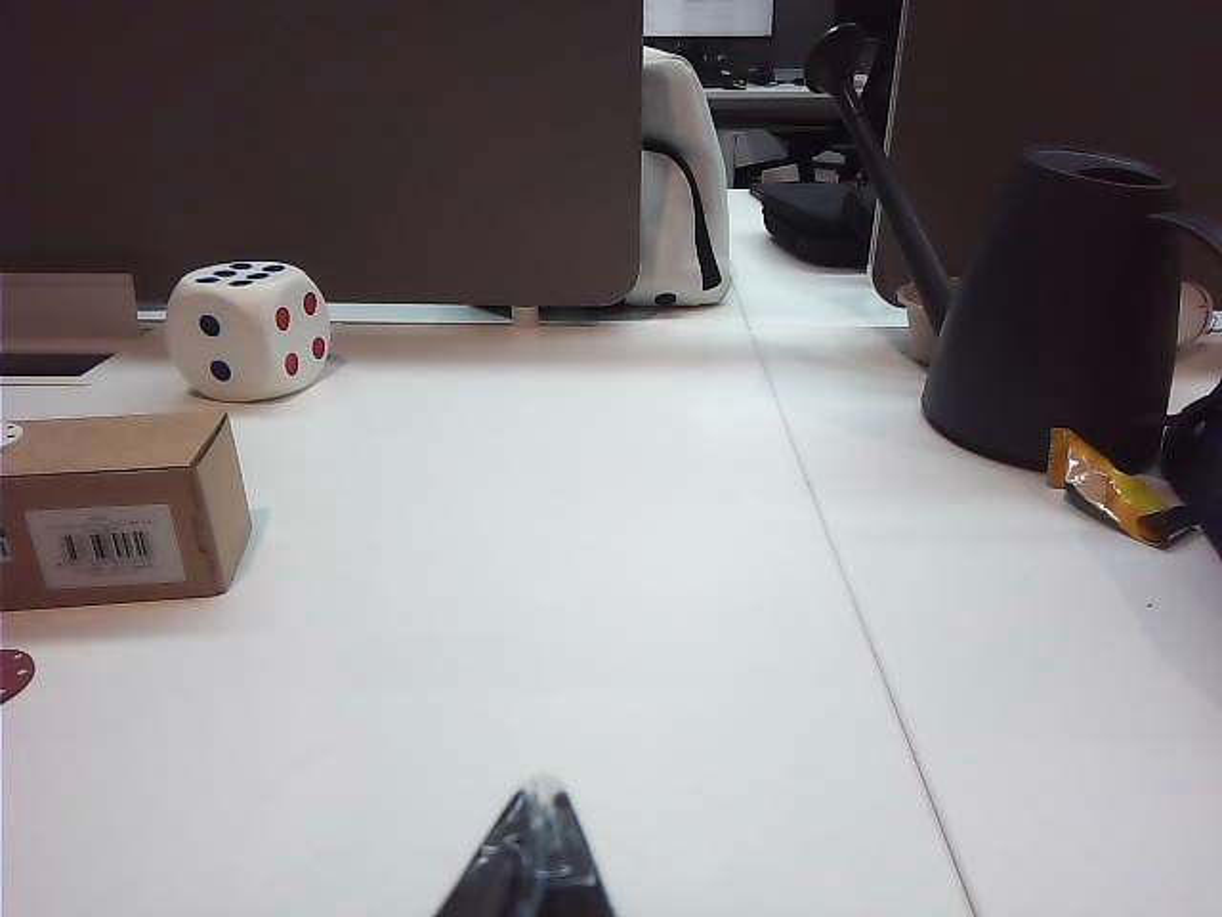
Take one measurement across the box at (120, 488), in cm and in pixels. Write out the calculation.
Actual span ≈ 8.7 cm
Edges: (117, 417), (127, 601)
Span in pixels = √((127 − 117)² + (601 − 417)²) = 184 px
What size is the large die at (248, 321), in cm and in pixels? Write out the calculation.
Actual span ≈ 10.5 cm
Edges: (248, 260), (248, 400)
Span in pixels = 400 − 260 = 140 px
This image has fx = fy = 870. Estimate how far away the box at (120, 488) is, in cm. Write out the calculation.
Distance from the camera = focal length × actual span / span in pixels = 870 × 8.7 / 184 = 41.1 cm
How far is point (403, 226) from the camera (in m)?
0.725
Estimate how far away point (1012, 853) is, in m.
0.280
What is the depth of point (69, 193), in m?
0.711
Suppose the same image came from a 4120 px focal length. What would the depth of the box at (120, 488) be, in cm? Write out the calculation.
Distance from the camera = focal length × actual span / span in pixels = 4120 × 8.7 / 184 = 194.8 cm
